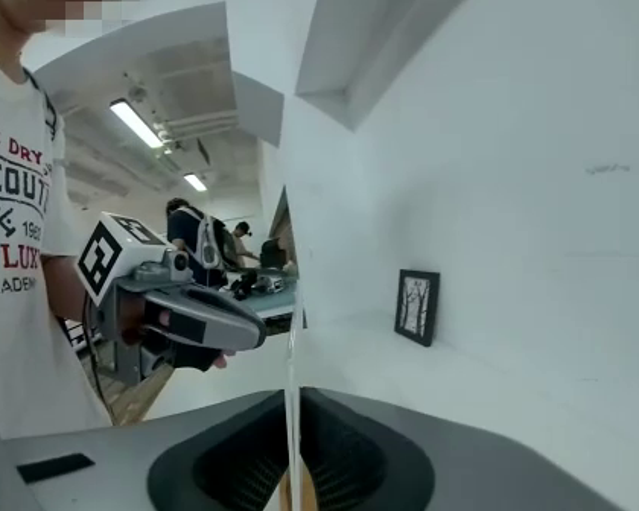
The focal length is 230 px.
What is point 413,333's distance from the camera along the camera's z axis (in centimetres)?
47.4

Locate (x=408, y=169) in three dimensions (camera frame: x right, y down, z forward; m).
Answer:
(0.192, -0.186, 0.475)

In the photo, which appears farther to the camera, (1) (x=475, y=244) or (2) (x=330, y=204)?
(2) (x=330, y=204)

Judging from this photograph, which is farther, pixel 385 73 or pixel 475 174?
pixel 385 73

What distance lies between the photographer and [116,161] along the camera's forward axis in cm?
317.2

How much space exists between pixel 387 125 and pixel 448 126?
0.646ft

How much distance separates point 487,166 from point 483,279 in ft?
0.561

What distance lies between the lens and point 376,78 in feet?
1.624

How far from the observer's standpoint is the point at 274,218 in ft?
9.316

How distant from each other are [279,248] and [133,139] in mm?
3088

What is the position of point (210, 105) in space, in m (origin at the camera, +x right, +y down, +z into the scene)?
(-1.363, -1.982, 2.562)

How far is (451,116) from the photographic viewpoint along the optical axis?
1.093ft

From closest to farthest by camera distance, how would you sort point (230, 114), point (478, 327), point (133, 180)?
point (478, 327)
point (230, 114)
point (133, 180)

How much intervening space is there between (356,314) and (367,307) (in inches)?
1.55

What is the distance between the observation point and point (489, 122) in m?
0.271

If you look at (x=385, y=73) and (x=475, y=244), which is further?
(x=385, y=73)

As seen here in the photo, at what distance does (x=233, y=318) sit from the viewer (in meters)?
0.178

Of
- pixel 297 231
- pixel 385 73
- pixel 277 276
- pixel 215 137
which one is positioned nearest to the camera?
pixel 385 73

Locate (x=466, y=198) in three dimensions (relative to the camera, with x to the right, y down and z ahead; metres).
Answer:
(0.239, -0.096, 0.345)

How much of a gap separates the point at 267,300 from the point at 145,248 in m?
1.055

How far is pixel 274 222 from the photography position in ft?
10.301

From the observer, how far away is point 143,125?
7.042 ft

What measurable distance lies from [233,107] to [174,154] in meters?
1.194
